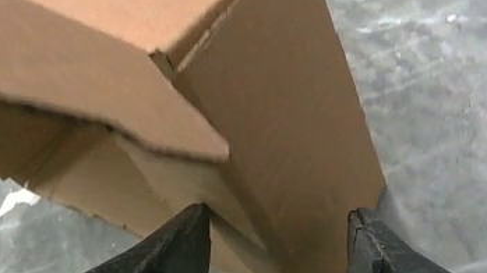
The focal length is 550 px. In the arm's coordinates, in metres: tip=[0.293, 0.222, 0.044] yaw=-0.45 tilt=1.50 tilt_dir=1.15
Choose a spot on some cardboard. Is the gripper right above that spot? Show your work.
Cardboard: at (138, 78)
Where the gripper would land: (288, 209)
Gap right in the image ≈ 0.005 m (measured in the arm's xy plane; from this camera angle, the point appears left of the landing spot)
Gap up in the image ≈ -0.008 m (measured in the arm's xy plane; from this camera angle, the point appears above the landing spot)
Image right, in the arm's axes = (cos(yaw), sin(yaw)) = (cos(-0.45), sin(-0.45)) = (0.900, -0.435)
Image up, in the arm's axes = (-sin(yaw), cos(yaw)) = (0.435, 0.900)
Move = gap right · image right + gap up · image up = 0.005 · (0.900, -0.435) + (-0.008) · (0.435, 0.900) = (0.001, -0.009) m
Target = tip + move = (0.293, 0.222) + (0.001, -0.009) = (0.294, 0.213) m
Length of the move = √(0.001² + (-0.009)²) = 0.009 m
Lined up (within 0.02 m)? 0.009 < 0.02, so yes
